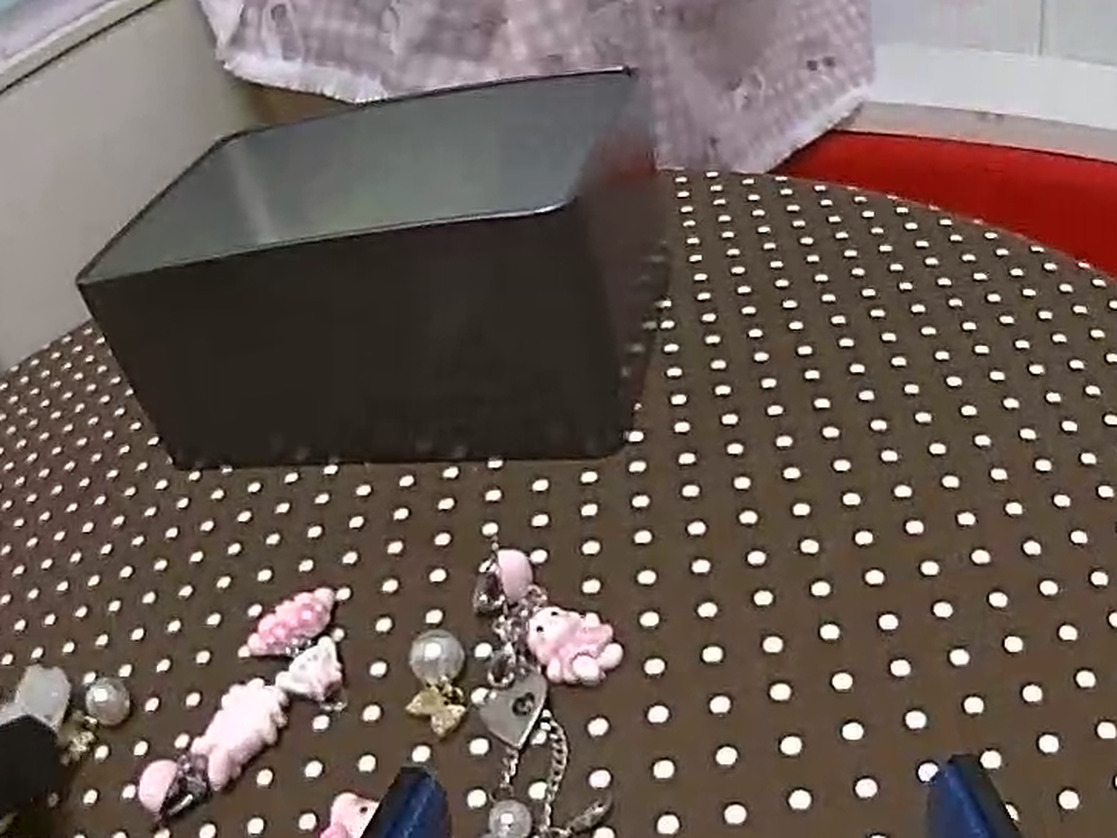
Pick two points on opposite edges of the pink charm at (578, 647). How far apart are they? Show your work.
Real size ≈ 1.9 cm
Opposite edges: (526, 642), (621, 652)
Apparent size = sqrt((621 - 526)^2 + (652 - 642)^2) = 96 px
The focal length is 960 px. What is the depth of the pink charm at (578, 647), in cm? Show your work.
Depth = focal length * real size / apparent size = 960 * 1.9 / 96 = 19.0 cm
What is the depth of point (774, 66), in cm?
109.6
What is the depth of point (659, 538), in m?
0.215
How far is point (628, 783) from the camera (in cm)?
17.4
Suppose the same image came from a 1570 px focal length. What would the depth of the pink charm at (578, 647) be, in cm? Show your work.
Depth = focal length * real size / apparent size = 1570 * 1.9 / 96 = 31.1 cm
